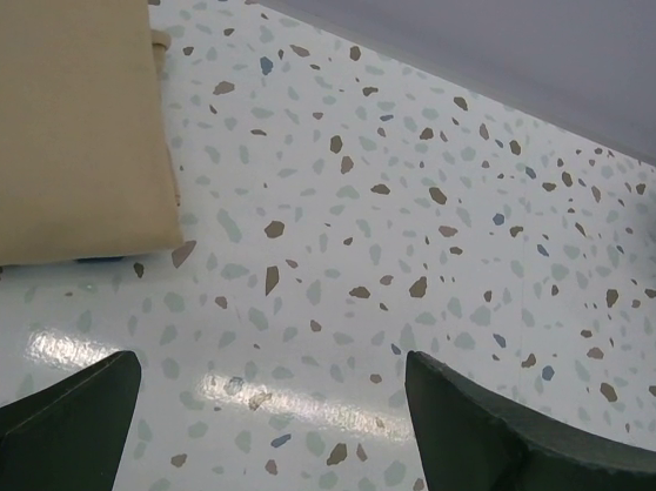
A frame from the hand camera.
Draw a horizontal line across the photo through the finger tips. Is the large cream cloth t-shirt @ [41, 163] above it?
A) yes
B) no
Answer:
A
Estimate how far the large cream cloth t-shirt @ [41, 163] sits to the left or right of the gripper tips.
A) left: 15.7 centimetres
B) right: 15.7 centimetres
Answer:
A
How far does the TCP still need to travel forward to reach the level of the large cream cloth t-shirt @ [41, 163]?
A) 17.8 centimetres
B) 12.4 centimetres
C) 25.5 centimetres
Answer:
A
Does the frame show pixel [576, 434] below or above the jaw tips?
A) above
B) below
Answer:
B
